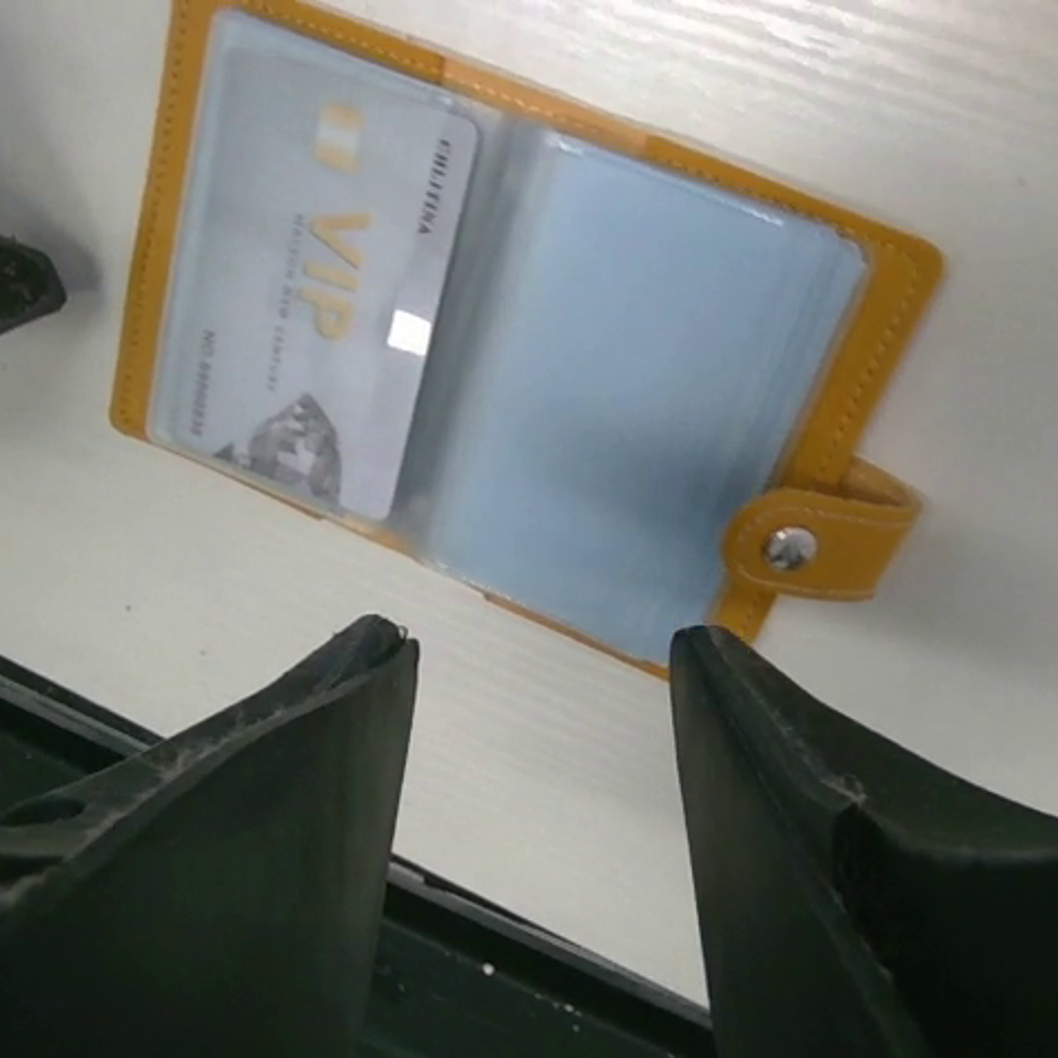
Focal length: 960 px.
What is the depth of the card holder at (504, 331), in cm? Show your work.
Physical span ≈ 17.6 cm
Edge pixels: (146, 198), (917, 506)
Span in the image = sqrt((917 - 146)^2 + (506 - 198)^2) = 830 px
Depth = focal length * physical span / span in the image = 960 * 17.6 / 830 = 20.4 cm
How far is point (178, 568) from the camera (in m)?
0.245
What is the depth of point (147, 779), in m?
0.083
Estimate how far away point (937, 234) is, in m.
0.170
